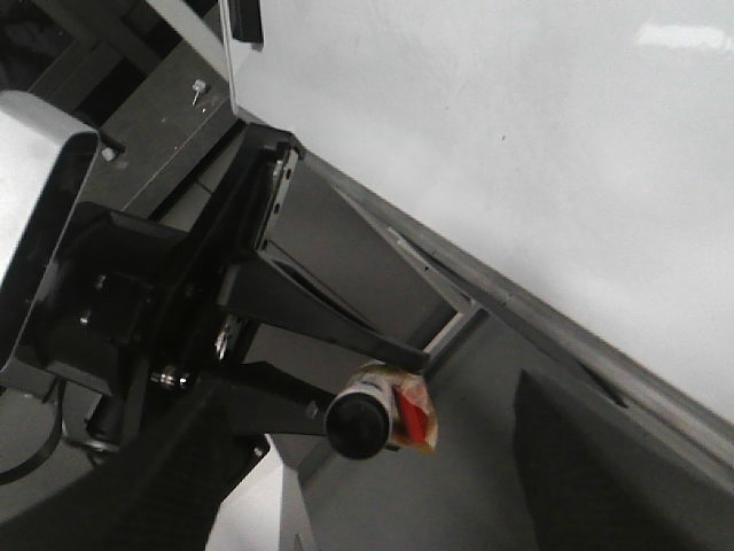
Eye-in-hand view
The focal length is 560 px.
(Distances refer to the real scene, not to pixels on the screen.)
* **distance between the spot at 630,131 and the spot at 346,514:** 137.5 cm
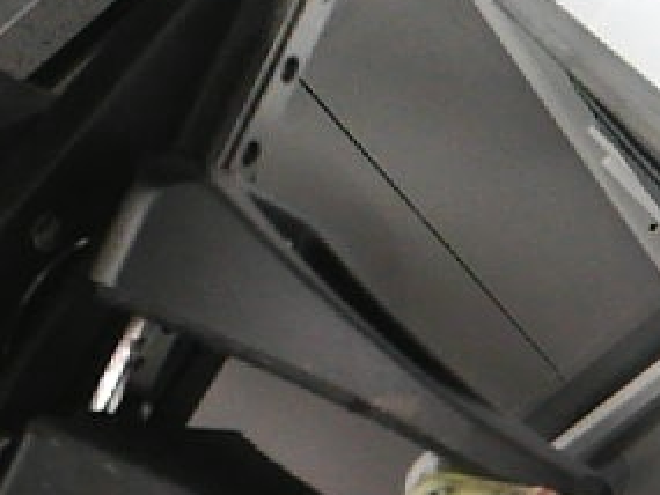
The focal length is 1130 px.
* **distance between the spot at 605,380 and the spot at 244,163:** 119.8 cm
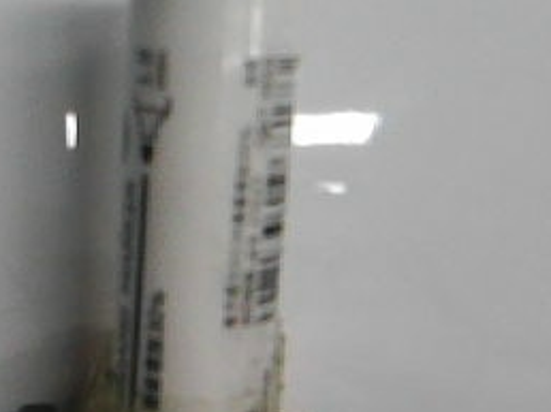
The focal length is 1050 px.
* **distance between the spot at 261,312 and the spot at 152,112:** 2.0 cm
